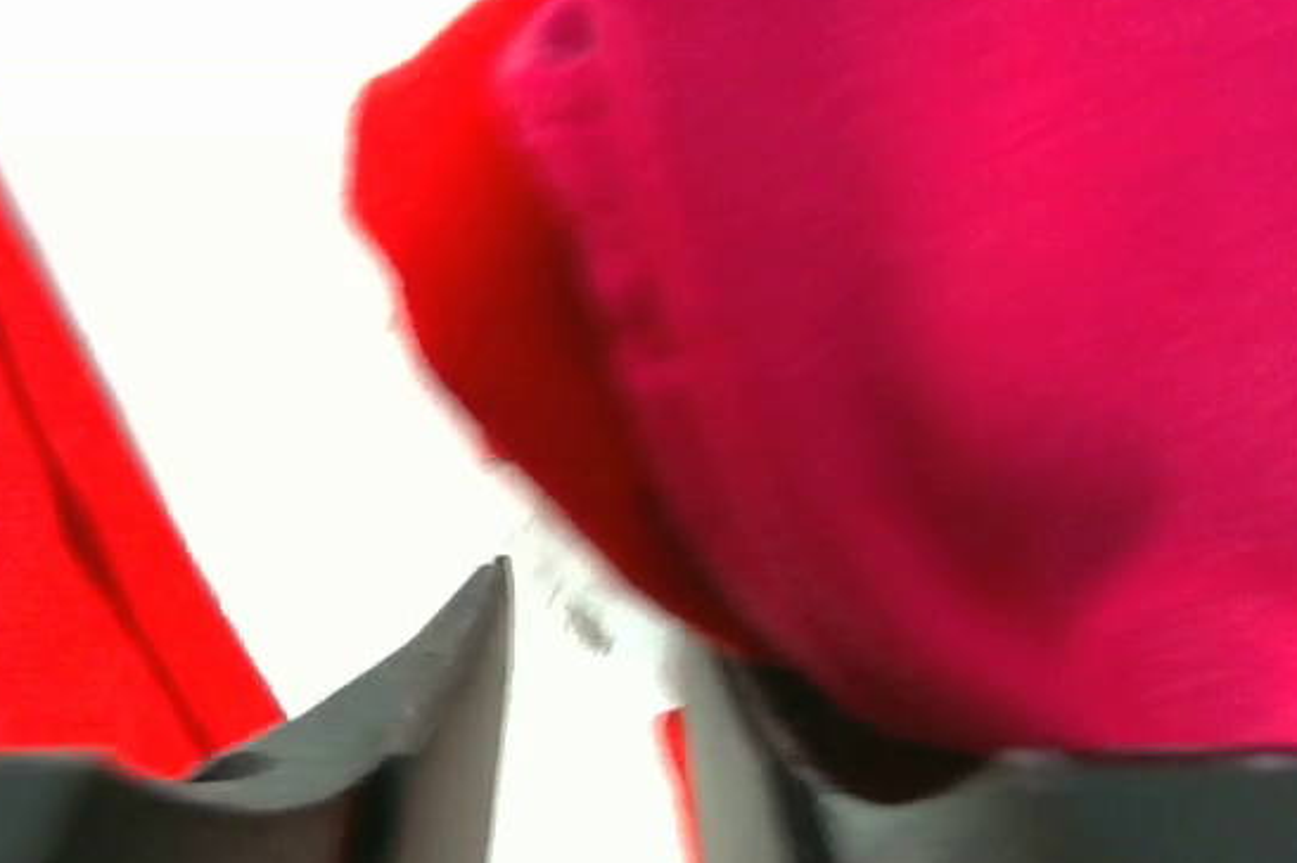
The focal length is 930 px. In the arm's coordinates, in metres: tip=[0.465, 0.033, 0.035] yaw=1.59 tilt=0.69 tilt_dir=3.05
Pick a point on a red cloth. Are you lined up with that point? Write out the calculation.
Red cloth: pixel (32, 605)
Spot straight below the gripper: (584, 557)
Offset right in the image ≈ -0.096 m
Offset up in the image ≈ -0.005 m
Image right, in the arm's axes = (cos(yaw), sin(yaw)) = (cos(1.59), sin(1.59)) = (-0.019, 1.000)
Image up, in the arm's axes = (-sin(yaw), cos(yaw)) = (-1.000, -0.019)
Move = offset right × image right + offset up × image up = -0.096 × (-0.019, 1.000) + (-0.005) × (-1.000, -0.019) = (0.007, -0.096) m
Target = tip + move = (0.465, 0.033) + (0.007, -0.096) = (0.472, -0.063) m
Distance to move = √(0.007² + (-0.096)²) = 0.096 m
Lined up (within 0.02 m)? 0.096 ≥ 0.02, so no
